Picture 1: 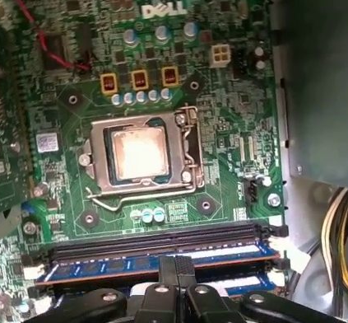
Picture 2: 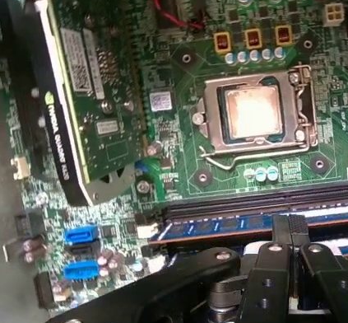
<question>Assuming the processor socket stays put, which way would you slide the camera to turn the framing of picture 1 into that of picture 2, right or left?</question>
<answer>left</answer>
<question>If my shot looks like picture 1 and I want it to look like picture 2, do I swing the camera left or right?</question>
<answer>left</answer>
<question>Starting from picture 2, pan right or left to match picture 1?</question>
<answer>right</answer>
